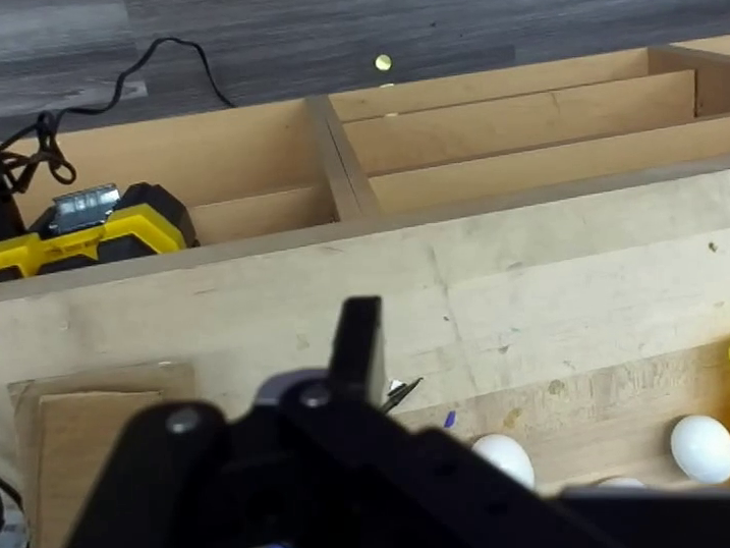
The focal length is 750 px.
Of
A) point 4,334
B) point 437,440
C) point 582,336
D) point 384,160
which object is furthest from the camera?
point 384,160

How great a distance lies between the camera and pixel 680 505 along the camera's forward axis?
0.304 feet

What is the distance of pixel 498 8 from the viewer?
1.34m

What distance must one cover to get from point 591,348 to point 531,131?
0.55m

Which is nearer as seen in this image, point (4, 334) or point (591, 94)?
point (4, 334)

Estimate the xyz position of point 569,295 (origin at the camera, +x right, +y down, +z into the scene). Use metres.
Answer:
(0.146, 0.016, 0.520)

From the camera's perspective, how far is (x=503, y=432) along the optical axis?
0.56 metres

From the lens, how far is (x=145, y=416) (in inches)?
4.37

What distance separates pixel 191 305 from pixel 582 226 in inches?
10.41

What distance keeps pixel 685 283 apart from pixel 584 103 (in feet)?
1.81

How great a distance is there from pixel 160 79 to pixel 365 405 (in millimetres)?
1301

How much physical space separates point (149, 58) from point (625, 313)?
1023 millimetres

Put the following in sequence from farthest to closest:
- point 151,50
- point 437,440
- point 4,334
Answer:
point 151,50
point 4,334
point 437,440

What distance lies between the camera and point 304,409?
0.11 meters

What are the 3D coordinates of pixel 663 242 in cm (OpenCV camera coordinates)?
(21.3, -2.2, 51.5)

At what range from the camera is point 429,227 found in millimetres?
490

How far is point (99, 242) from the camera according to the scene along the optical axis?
55.3 centimetres

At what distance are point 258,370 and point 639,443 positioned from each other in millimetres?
303

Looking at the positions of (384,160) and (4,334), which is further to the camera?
(384,160)

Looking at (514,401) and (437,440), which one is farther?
(514,401)

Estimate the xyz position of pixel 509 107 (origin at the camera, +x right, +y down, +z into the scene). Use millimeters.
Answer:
(199, -229, 1003)

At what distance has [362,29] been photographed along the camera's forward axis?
4.346 feet

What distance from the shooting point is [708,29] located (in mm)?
1401
